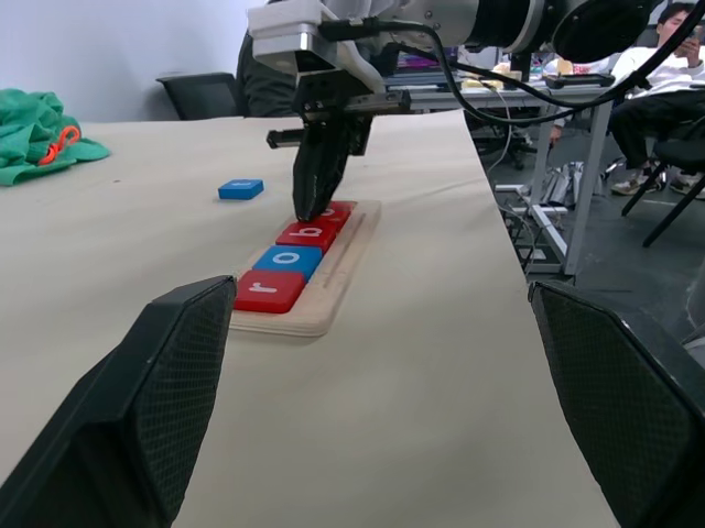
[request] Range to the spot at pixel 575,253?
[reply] 143 cm.
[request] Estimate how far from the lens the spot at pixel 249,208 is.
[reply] 31 cm.
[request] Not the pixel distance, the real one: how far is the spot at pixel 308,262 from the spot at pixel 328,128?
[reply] 10 cm.
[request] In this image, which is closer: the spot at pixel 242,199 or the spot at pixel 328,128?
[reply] The spot at pixel 328,128.
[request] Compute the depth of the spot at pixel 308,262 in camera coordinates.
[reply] 22 cm.
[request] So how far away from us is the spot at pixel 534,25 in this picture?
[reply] 30 cm.
